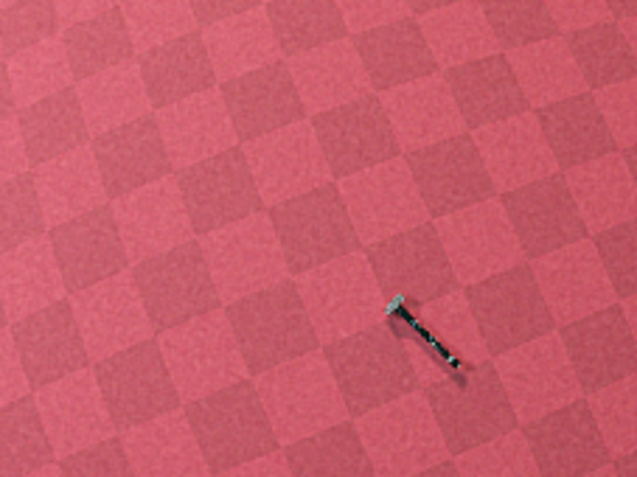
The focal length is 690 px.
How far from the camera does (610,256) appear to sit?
0.648 ft

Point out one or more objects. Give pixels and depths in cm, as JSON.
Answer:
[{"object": "bolt", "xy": [411, 321], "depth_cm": 19.1}]

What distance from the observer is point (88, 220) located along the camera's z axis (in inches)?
8.15

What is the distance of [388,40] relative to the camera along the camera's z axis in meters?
0.215

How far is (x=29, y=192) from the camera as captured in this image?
210 mm

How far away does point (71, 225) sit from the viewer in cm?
20.7
